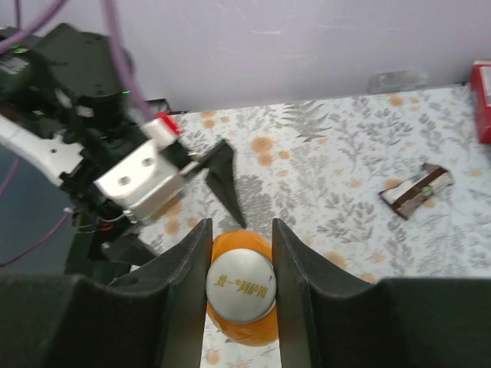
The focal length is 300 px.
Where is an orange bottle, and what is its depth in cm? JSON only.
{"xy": [241, 279], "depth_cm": 11.9}
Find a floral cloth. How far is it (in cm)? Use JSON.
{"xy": [316, 160], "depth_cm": 58.3}
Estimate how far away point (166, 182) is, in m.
0.20
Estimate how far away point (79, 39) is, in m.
0.22
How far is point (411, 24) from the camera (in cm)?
58.2
